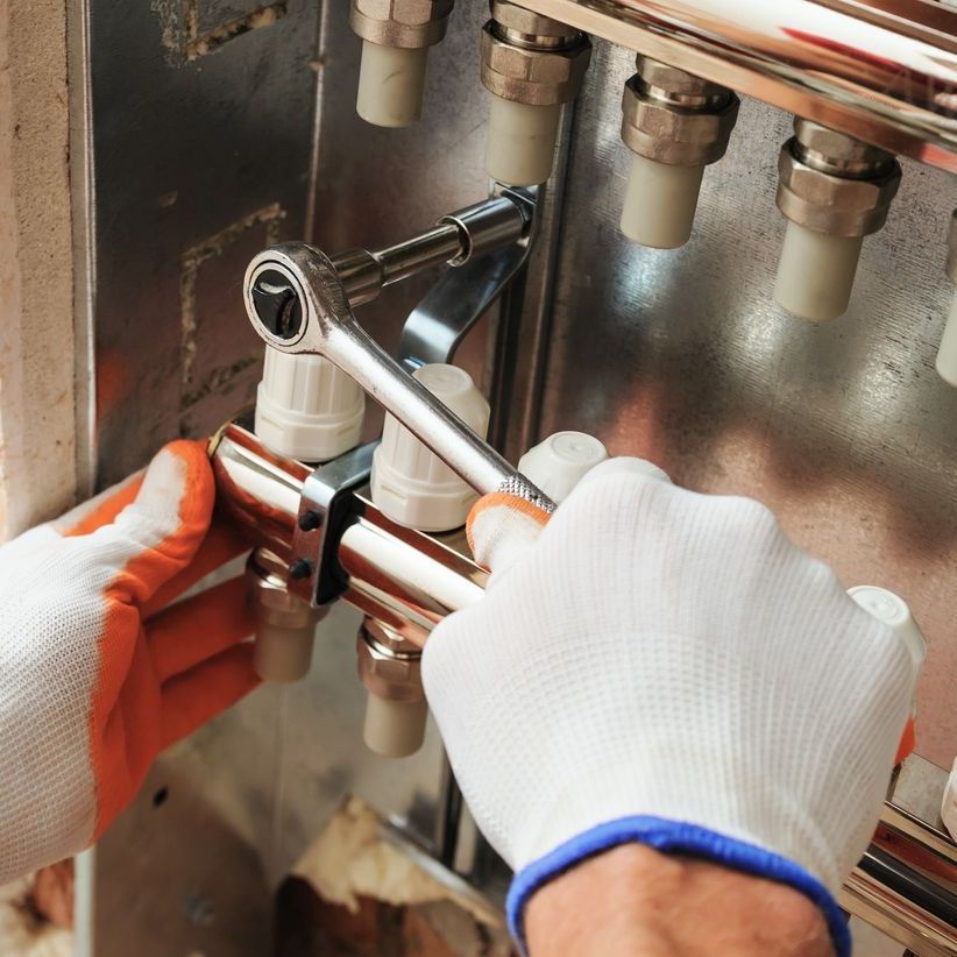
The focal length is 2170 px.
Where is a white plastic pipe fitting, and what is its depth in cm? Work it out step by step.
Location: (828, 215)
Endpoints: (812, 320), (842, 134)
Size in pixels = √((842 − 812)² + (320 − 134)²) = 188 px
Actual size ≈ 5.2 cm
Distance from the camera = focal length × actual size / size in pixels = 2170 × 5.2 / 188 = 60.0 cm
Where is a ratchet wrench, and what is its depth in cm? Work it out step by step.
Location: (337, 335)
Endpoints: (253, 261), (548, 512)
Size in pixels = √((548 − 253)² + (512 − 261)²) = 387 px
Actual size ≈ 11.8 cm
Distance from the camera = focal length × actual size / size in pixels = 2170 × 11.8 / 387 = 66.2 cm
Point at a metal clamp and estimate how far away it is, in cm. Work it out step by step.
Location: (326, 525)
Endpoints: (305, 601), (347, 452)
Size in pixels = √((347 − 305)² + (601 − 452)²) = 155 px
Actual size ≈ 5.1 cm
Distance from the camera = focal length × actual size / size in pixels = 2170 × 5.1 / 155 = 71.4 cm
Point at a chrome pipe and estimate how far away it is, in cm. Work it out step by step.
Location: (406, 574)
Endpoints: (339, 543), (474, 603)
Size in pixels = √((474 − 339)² + (603 − 543)²) = 148 px
Actual size ≈ 4.8 cm
Distance from the camera = focal length × actual size / size in pixels = 2170 × 4.8 / 148 = 70.4 cm
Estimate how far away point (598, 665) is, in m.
0.579
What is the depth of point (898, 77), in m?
0.564
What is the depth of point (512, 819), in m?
0.580
